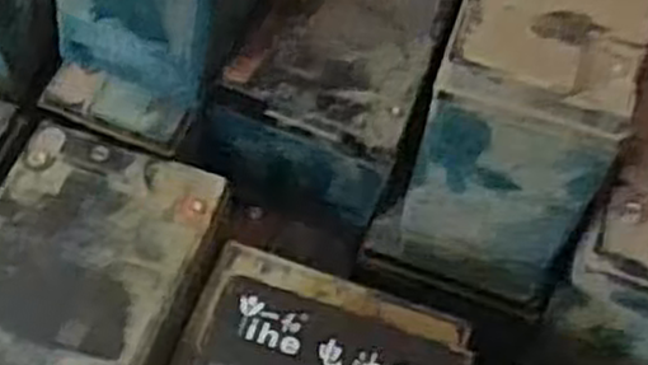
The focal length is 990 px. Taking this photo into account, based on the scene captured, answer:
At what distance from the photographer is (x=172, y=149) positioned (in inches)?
19.22

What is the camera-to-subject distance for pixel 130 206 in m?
0.442

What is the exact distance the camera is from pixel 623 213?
446 millimetres

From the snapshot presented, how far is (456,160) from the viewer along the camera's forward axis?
0.428m

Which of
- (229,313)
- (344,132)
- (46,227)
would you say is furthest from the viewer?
(344,132)

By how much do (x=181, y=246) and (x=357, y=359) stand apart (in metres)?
0.111

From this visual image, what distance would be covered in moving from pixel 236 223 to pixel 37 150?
0.147 metres

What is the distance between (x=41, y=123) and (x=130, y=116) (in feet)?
0.150

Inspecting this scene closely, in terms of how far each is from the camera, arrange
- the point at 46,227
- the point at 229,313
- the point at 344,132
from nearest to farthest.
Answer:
the point at 229,313 < the point at 46,227 < the point at 344,132

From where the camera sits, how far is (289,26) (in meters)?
0.500

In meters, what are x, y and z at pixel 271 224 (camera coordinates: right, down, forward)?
(-0.030, 0.024, 0.562)

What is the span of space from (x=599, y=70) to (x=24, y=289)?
248 mm

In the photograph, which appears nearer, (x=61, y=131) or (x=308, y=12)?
(x=61, y=131)

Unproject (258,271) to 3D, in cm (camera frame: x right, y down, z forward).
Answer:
(-2.9, 4.0, 44.5)

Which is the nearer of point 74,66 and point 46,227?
point 46,227

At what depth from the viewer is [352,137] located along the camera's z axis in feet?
1.557

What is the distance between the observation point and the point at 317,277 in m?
0.446

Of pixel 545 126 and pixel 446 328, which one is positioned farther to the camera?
pixel 446 328

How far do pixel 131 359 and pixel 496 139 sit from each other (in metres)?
0.172

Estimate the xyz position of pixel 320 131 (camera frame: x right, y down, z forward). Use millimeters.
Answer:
(-2, -24, 478)

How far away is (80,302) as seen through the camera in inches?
16.11

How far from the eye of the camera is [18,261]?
419 millimetres

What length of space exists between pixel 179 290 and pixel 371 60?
0.516 ft
